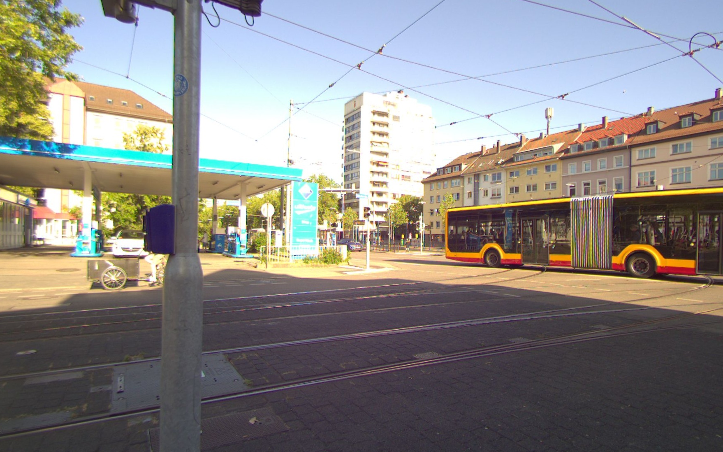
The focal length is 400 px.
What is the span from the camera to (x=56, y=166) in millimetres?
22226

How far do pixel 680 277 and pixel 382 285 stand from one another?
473 inches

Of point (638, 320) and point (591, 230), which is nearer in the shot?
point (638, 320)

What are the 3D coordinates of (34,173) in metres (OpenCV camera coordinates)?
(-20.18, -3.10, 24.98)

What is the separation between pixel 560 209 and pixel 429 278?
8.57 m

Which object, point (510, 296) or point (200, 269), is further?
point (200, 269)

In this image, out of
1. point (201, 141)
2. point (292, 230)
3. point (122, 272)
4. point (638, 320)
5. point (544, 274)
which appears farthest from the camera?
point (292, 230)

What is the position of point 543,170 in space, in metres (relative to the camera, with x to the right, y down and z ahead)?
(29.61, -8.68, 66.23)

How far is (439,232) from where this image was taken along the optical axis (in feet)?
79.4

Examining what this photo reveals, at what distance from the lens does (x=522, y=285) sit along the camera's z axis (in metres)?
11.6

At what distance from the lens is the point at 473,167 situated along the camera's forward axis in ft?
259

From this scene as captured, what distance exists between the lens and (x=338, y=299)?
864 centimetres

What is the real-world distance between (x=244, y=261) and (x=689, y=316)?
56.9ft

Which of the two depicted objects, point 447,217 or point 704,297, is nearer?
point 704,297

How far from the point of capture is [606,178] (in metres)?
57.6

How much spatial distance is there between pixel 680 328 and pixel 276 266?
14.2 metres

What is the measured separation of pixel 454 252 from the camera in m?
23.1

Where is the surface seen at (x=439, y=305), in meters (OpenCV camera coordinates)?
(1.53, 1.50, 7.95)

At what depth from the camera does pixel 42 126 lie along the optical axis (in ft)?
144

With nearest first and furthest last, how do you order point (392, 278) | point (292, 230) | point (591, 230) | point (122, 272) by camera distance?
point (122, 272) < point (392, 278) < point (591, 230) < point (292, 230)

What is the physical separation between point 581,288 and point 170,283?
11863mm

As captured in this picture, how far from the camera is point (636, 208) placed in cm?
1608

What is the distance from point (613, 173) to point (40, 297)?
212 feet
